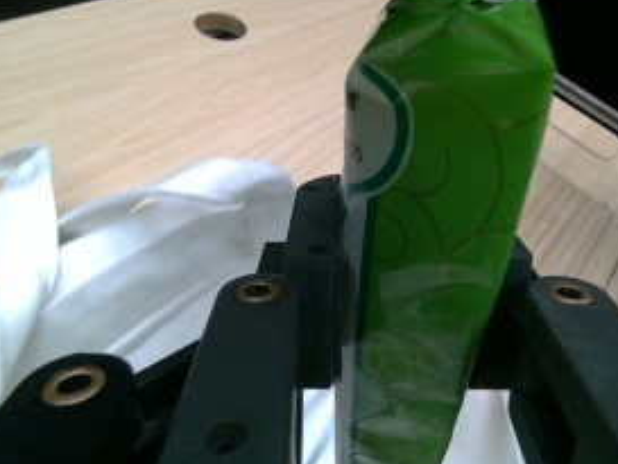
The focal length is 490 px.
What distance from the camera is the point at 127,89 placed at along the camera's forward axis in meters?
0.40

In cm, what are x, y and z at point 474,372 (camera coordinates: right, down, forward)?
(3.0, 2.6, 8.8)

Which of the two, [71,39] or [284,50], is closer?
[71,39]

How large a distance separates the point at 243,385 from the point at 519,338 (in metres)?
0.05

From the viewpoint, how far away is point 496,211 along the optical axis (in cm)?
6.5

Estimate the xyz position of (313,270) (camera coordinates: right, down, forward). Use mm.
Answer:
(1, 6, 83)

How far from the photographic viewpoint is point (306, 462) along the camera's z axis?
0.23 meters

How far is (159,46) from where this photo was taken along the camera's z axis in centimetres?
43.9

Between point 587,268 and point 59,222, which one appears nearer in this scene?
point 59,222

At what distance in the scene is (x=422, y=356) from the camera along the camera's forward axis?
0.08 m

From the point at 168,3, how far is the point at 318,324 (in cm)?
48.3

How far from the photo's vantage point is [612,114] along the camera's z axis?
383 millimetres

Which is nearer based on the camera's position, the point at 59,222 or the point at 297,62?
the point at 59,222

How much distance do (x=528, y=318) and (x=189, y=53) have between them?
42.9 centimetres

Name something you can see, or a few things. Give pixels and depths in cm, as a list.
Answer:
- packet (440, 209): 6.6 cm
- bag (87, 277): 20.2 cm

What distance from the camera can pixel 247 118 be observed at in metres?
0.40

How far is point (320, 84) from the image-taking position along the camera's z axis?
17.85 inches

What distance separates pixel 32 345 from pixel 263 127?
0.846 feet
